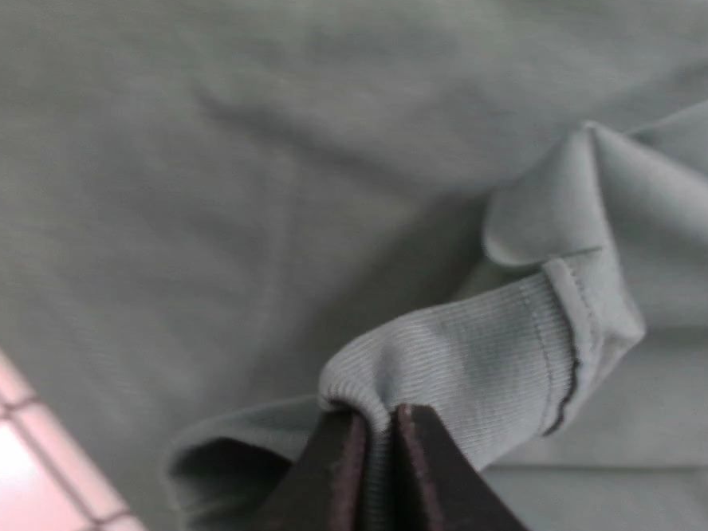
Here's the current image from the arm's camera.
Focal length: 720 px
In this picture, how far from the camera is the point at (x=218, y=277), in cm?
Close to 20.5 cm.

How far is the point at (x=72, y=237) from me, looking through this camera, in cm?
About 19.7 cm from the camera.

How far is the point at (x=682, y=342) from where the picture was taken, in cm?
Estimated at 21.6 cm.

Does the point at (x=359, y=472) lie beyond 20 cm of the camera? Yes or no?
No

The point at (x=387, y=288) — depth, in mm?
202 mm or so.

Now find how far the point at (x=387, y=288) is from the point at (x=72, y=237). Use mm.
roughly 87 mm

